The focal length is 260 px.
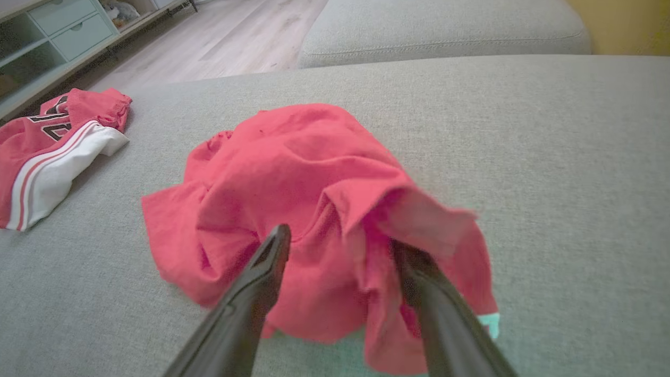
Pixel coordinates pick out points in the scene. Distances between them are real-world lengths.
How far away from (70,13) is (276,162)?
2.477 metres

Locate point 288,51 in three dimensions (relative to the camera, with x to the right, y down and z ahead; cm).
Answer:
(-25.9, -76.1, 152.4)

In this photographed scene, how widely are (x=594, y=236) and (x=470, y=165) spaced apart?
91 millimetres

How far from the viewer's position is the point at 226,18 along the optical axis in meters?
2.273

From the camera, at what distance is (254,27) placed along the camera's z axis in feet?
6.393

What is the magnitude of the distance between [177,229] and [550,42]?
61.9 cm

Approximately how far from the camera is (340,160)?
106 mm

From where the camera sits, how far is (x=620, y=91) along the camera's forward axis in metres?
0.246

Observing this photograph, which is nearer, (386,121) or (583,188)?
(583,188)

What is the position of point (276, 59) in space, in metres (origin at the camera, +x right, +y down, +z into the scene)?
(-0.317, -0.694, 1.475)

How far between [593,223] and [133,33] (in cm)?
329.2

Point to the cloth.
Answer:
[341,237]

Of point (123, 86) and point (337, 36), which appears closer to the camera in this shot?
point (337, 36)

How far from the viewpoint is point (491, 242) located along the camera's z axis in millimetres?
168

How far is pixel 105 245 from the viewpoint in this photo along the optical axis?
0.235 meters

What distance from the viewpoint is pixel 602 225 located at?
0.530 feet

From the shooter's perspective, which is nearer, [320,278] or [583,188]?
[320,278]

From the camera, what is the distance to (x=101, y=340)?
184mm
